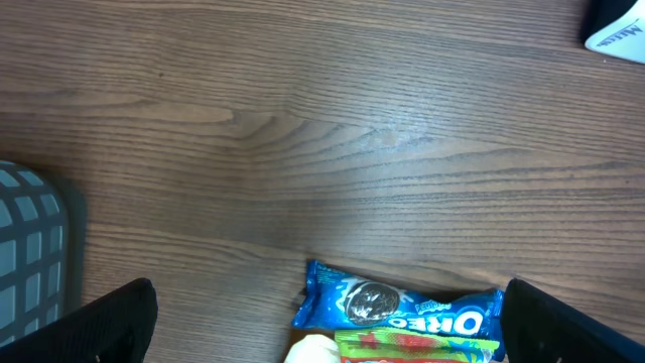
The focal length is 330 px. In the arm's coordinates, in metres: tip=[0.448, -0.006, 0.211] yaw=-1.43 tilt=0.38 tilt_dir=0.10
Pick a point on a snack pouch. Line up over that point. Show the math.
Snack pouch: at (350, 303)
Spot straight below the gripper: (319, 201)
Error right in the image: about 0.027 m
Error up in the image: about -0.083 m
Image right, in the arm's axes = (cos(yaw), sin(yaw)) = (cos(-1.43), sin(-1.43)) = (0.140, -0.990)
Image up, in the arm's axes = (-sin(yaw), cos(yaw)) = (0.990, 0.140)
Move = error right * image right + error up * image up = 0.027 * (0.140, -0.990) + (-0.083) * (0.990, 0.140) = (-0.078, -0.038) m
New position = tip + move = (0.448, -0.006) + (-0.078, -0.038) = (0.370, -0.044) m
Distance to move = sqrt((-0.078)^2 + (-0.038)^2) = 0.087 m
Already lined up (within 0.02 m)? 0.087 >= 0.02, so no
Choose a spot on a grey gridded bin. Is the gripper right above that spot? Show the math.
Grey gridded bin: at (34, 217)
Spot straight below the gripper: (319, 201)
Error right in the image: about -0.208 m
Error up in the image: about -0.005 m
Image right, in the arm's axes = (cos(yaw), sin(yaw)) = (cos(-1.43), sin(-1.43)) = (0.140, -0.990)
Image up, in the arm's axes = (-sin(yaw), cos(yaw)) = (0.990, 0.140)
Move = error right * image right + error up * image up = -0.208 * (0.140, -0.990) + (-0.005) * (0.990, 0.140) = (-0.034, 0.205) m
New position = tip + move = (0.448, -0.006) + (-0.034, 0.205) = (0.414, 0.199) m
Distance to move = sqrt((-0.034)^2 + 0.205^2) = 0.208 m
Lined up (within 0.02 m)? 0.208 >= 0.02, so no
